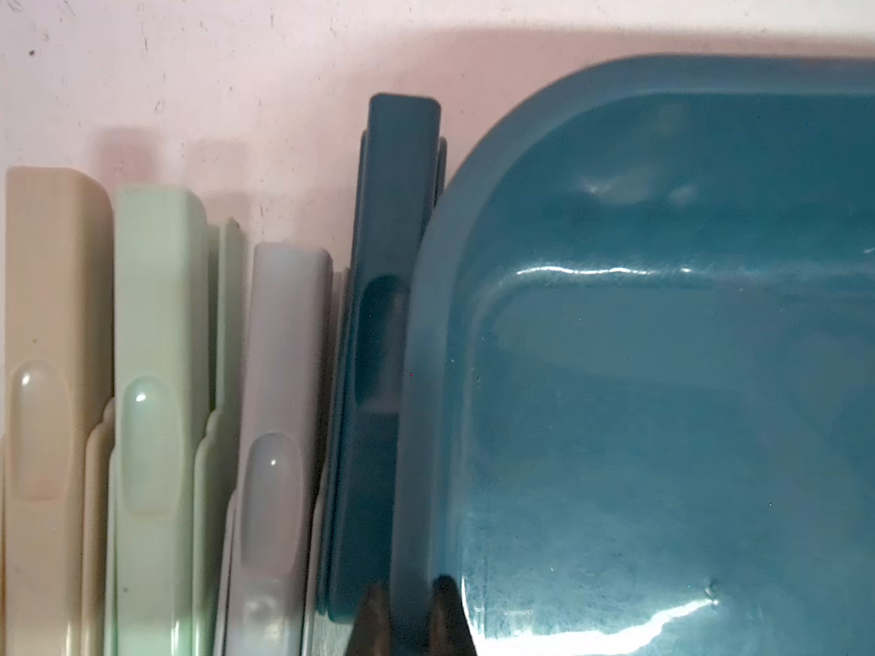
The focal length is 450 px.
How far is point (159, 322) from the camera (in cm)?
11.7
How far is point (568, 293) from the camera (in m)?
0.148
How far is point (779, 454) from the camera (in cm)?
15.0
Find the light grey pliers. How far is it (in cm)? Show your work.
Location: (283, 380)
Edge pixels: (233, 503), (311, 510)
Size in pixels = √((311 - 233)² + (510 - 503)²) = 78 px
Real size ≈ 2.1 cm
Distance = focal length · real size / size in pixels = 450 · 2.1 / 78 = 12.1 cm
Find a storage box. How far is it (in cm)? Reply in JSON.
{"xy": [724, 380], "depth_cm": 15.0}
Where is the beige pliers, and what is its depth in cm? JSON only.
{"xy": [54, 380], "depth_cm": 11.9}
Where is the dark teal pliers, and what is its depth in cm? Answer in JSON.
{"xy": [377, 238], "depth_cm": 12.2}
